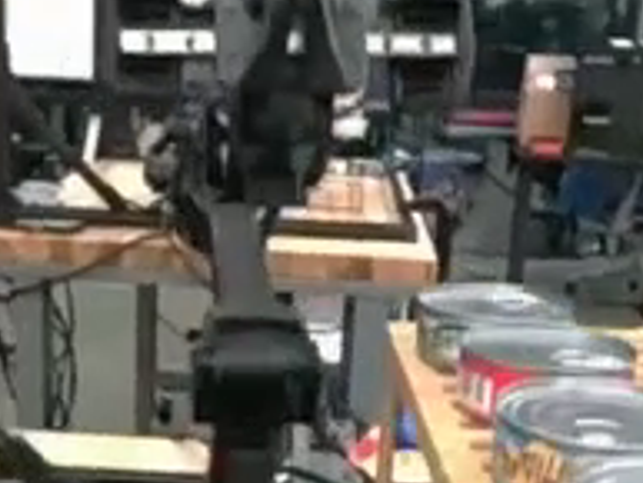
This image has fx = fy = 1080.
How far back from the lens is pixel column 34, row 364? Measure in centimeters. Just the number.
185.1
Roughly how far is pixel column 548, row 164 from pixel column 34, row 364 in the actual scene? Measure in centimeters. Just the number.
302.5
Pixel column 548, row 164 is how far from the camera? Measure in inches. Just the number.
176.3
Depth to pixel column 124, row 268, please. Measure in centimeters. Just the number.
187.3
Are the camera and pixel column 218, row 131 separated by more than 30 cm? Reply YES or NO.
YES.
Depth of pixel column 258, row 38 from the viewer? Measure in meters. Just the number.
0.528
